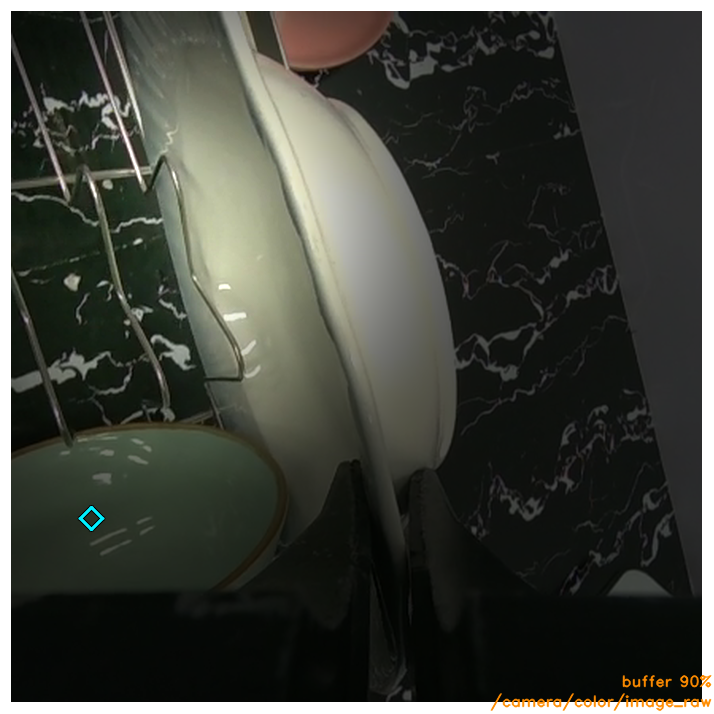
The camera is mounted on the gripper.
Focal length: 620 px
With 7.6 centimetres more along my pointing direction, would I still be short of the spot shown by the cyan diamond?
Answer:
no
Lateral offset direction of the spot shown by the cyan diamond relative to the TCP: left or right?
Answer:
left
